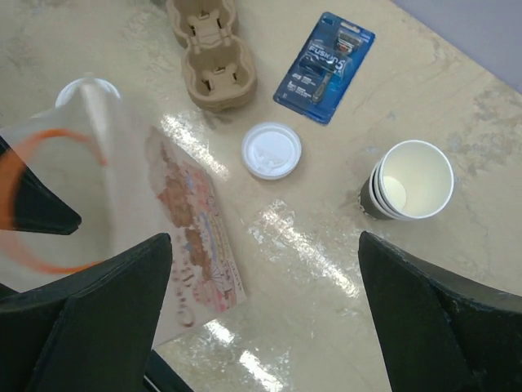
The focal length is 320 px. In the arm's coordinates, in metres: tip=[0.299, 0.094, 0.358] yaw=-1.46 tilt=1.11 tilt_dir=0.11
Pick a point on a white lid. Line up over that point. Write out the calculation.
White lid: at (271, 147)
Going straight down, the gripper lands at: (268, 264)
Offset right in the picture ≈ 0.005 m
Offset up in the picture ≈ 0.182 m
Picture right, in the arm's axes = (cos(yaw), sin(yaw)) = (cos(-1.46), sin(-1.46)) = (0.111, -0.994)
Picture up, in the arm's axes = (-sin(yaw), cos(yaw)) = (0.994, 0.111)
Move = offset right * picture right + offset up * picture up = 0.005 * (0.111, -0.994) + 0.182 * (0.994, 0.111) = (0.181, 0.015) m
Goal = tip + move = (0.299, 0.094) + (0.181, 0.015) = (0.480, 0.109) m
Length of the move = sqrt(0.181^2 + 0.015^2) = 0.182 m
Already lined up (within 0.02 m)? 0.182 >= 0.02, so no
